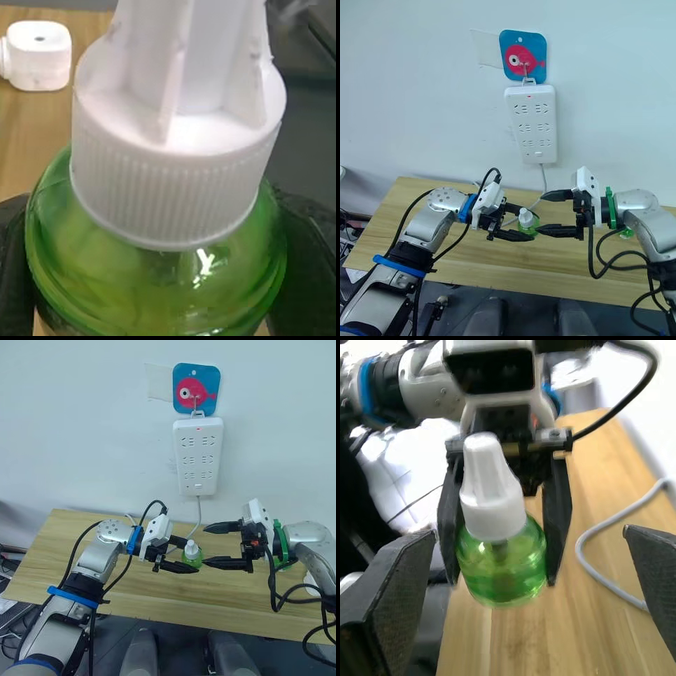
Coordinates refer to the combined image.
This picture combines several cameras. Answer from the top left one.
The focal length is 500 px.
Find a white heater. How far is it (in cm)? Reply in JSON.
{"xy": [30, 55], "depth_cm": 40.9}
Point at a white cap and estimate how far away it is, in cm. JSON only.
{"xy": [171, 180], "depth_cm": 5.8}
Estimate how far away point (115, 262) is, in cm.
6.7
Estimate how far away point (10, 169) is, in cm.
35.5
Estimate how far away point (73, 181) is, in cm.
6.9
